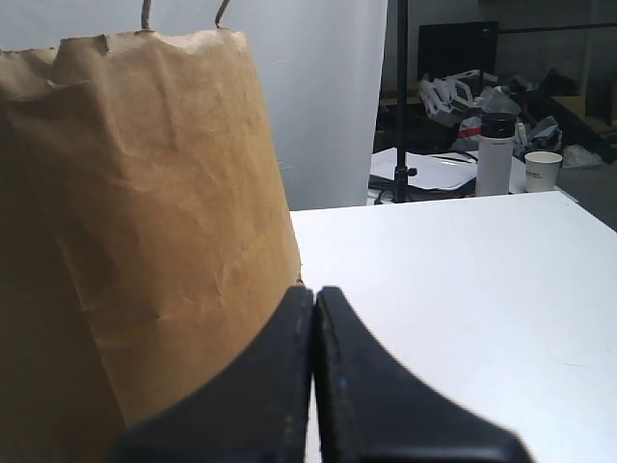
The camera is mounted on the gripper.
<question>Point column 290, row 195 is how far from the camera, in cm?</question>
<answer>112.1cm</answer>
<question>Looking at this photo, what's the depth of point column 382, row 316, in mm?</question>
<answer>472mm</answer>
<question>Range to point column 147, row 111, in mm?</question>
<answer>225mm</answer>
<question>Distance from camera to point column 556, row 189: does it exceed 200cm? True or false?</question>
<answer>False</answer>
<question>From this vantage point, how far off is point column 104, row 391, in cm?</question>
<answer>23.5cm</answer>
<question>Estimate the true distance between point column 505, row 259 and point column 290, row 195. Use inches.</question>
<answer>25.0in</answer>
